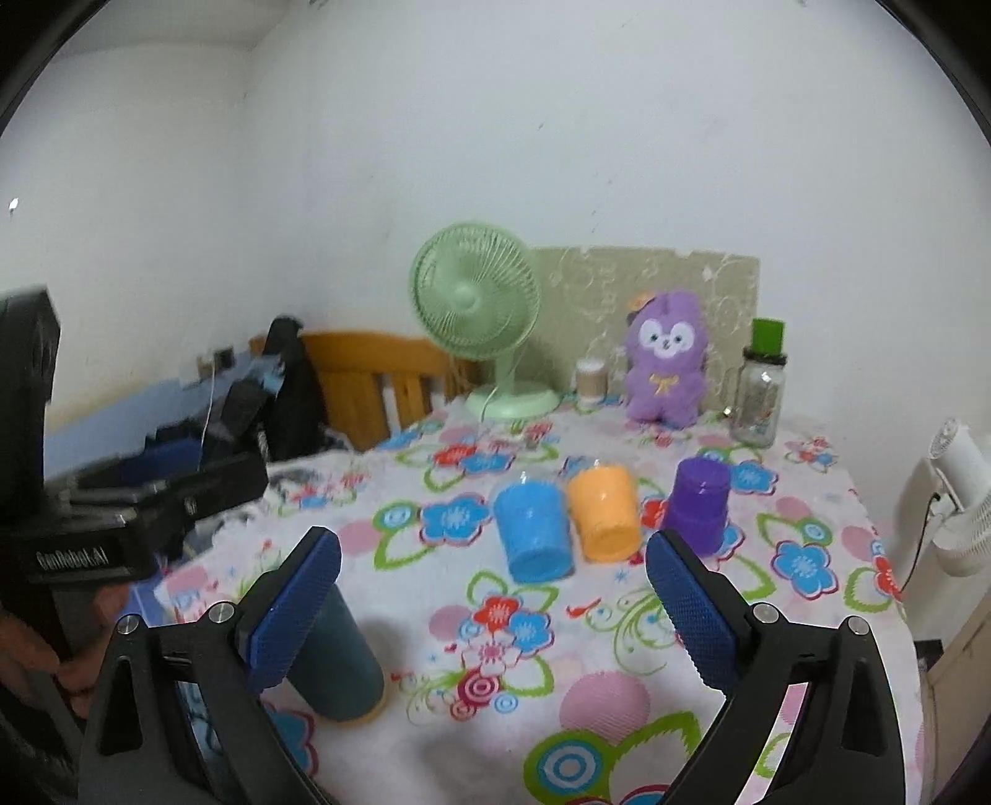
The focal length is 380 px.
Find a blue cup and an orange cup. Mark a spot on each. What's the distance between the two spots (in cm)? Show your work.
Blue cup: at (531, 513), depth ≈ 31.2 cm
Orange cup: at (600, 493), depth ≈ 32.6 cm
Offset in the image plane ≈ 6.4 cm
Depth offset = 32.6 - 31.2 = 1.4 cm
Total distance = sqrt(offset in the image plane^2 + depth offset^2) = sqrt(6.4^2 + 1.4^2) = 6.6 cm
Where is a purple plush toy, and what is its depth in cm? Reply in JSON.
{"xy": [666, 336], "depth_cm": 55.9}
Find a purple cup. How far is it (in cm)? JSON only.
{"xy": [697, 513], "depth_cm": 29.2}
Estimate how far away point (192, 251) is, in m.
0.975
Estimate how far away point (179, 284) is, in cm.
96.5
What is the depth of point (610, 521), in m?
0.301
